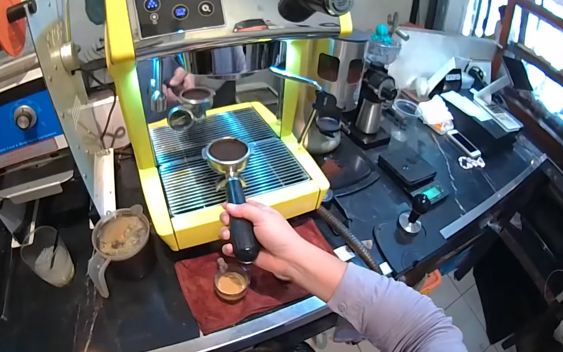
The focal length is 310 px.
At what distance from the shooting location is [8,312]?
13.80 inches

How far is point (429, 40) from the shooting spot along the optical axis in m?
0.96

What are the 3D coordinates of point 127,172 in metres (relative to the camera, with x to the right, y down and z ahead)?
(-0.410, -0.010, 0.745)

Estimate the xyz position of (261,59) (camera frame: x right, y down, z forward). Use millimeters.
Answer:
(-24, -163, 408)

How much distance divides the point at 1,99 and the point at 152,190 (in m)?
0.29

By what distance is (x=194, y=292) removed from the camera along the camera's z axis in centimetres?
48.1

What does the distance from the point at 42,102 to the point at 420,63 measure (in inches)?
44.86

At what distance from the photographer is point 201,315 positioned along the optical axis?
17.77 inches

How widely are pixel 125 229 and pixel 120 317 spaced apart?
0.16 metres

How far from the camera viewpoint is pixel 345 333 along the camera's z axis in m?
0.43

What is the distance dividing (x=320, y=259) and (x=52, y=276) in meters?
0.46

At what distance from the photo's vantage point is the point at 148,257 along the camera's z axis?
1.690 feet

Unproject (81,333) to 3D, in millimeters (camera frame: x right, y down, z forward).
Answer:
(-328, 272, 386)

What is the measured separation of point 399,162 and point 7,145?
2.741 ft

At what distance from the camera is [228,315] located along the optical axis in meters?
0.46

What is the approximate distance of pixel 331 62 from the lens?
23.47 inches

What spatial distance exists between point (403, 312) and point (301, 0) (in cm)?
38.9

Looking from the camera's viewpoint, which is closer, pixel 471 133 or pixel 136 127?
pixel 136 127

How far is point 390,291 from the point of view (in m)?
0.34
